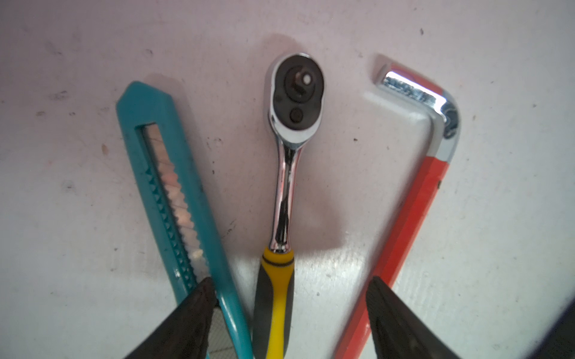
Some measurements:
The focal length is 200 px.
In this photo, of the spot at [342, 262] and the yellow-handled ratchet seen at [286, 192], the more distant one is the spot at [342, 262].
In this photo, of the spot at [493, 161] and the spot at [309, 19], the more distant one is the spot at [493, 161].
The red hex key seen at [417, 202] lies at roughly 10 cm from the camera.
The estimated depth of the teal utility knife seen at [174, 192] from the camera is 10 cm.
